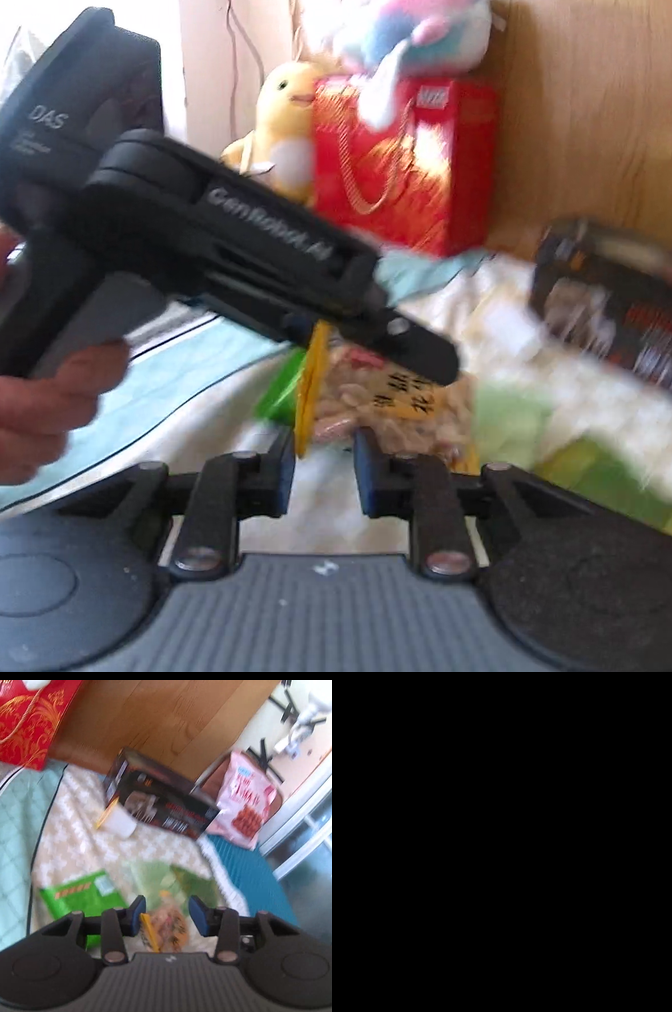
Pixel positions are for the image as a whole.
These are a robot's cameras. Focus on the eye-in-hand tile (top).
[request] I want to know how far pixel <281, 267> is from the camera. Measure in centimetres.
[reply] Depth: 9.7 cm.
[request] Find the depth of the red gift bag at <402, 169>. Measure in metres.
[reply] The depth is 0.441 m.
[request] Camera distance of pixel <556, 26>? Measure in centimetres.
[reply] 31.8 cm from the camera.
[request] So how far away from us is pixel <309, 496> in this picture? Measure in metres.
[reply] It's roughly 0.193 m from the lens.
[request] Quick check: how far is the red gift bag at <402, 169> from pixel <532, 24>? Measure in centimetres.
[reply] approx 23.7 cm
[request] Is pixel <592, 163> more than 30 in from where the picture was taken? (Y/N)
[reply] N
